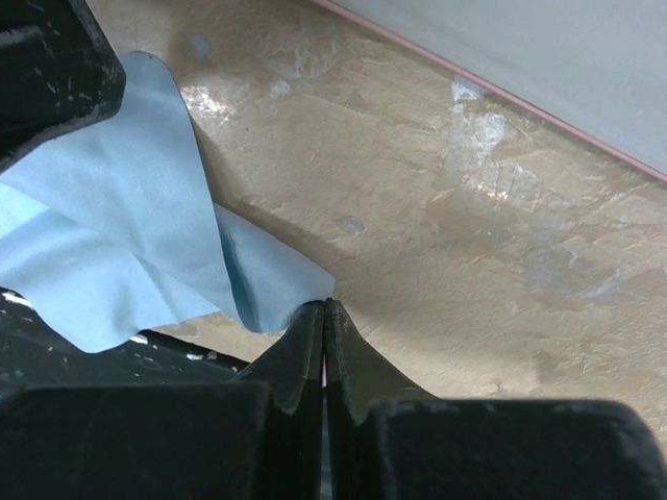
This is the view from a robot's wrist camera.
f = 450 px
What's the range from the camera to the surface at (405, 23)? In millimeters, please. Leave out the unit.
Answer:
119
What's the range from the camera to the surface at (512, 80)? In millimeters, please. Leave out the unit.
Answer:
123
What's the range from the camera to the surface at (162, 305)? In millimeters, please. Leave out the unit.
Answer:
165
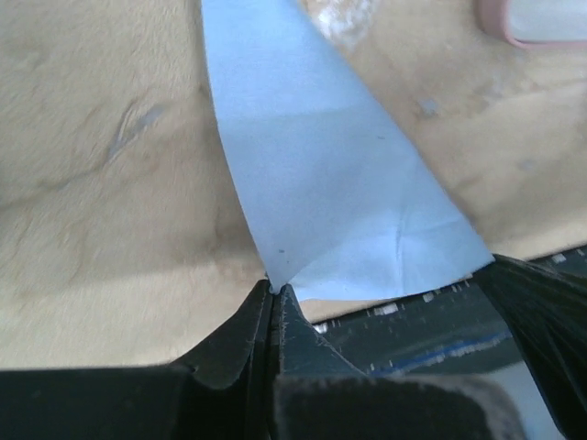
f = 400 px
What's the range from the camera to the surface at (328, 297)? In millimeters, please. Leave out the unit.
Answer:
177
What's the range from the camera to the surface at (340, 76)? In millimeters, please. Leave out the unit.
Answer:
127
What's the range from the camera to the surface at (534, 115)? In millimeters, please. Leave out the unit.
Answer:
163
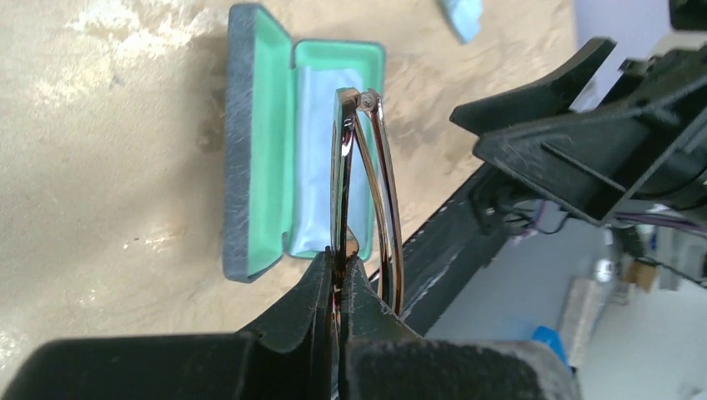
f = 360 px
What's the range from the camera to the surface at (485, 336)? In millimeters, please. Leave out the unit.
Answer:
497
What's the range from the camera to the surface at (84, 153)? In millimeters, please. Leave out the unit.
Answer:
197
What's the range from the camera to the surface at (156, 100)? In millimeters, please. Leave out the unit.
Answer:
215
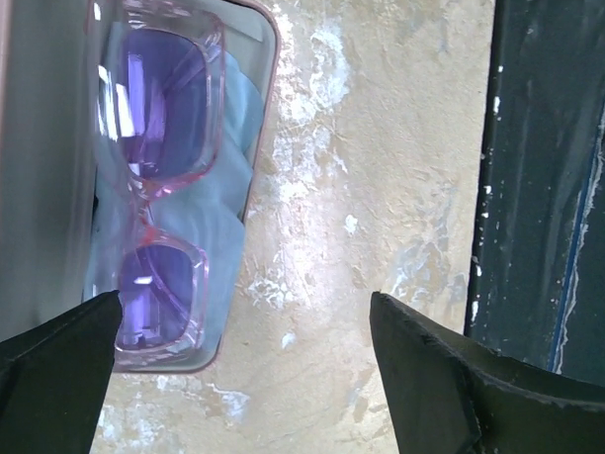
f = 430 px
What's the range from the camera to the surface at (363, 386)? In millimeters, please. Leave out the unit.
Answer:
252
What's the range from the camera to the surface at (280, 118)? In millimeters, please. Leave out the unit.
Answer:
185
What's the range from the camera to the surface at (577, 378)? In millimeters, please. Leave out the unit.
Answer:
294
